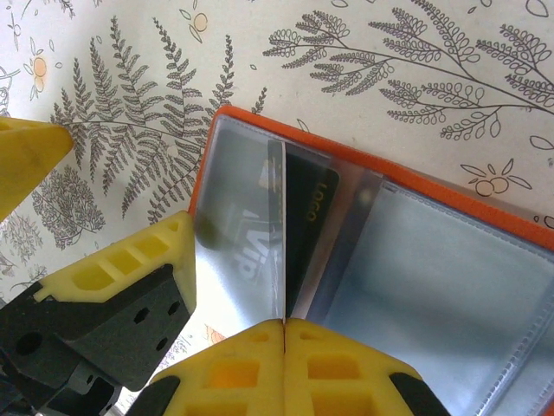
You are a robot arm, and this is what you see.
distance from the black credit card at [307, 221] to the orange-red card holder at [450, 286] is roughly 5 cm
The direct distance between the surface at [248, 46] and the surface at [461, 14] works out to 8 cm.
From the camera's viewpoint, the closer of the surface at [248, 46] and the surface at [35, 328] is the surface at [35, 328].
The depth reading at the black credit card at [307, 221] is 13 cm.
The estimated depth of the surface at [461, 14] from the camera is 10 cm.
